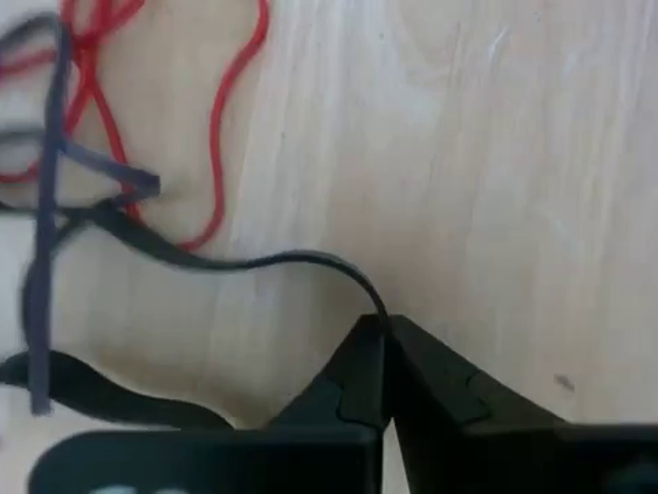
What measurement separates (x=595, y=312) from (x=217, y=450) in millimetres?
109

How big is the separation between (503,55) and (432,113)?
0.075ft

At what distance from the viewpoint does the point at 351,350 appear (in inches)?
3.28

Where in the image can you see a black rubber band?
(240, 261)

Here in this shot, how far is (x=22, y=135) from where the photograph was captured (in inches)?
4.41

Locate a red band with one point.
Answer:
(215, 126)

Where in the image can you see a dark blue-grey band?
[44,247]

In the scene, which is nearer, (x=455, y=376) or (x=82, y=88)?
(x=455, y=376)

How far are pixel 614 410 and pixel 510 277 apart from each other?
0.146 ft

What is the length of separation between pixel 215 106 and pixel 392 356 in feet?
0.241

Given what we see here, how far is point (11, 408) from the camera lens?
114 mm

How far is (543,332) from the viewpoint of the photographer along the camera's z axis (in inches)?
4.40

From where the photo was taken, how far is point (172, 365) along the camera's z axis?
11.3 centimetres

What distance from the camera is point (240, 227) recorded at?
11.2cm

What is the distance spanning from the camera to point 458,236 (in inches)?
4.38

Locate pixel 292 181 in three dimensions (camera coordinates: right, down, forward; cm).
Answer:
(-0.9, -1.6, 11.1)

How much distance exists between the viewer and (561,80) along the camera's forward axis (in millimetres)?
110

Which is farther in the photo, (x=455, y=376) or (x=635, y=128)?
(x=635, y=128)

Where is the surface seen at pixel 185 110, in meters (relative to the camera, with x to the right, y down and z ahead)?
(-0.036, -0.034, 0.111)
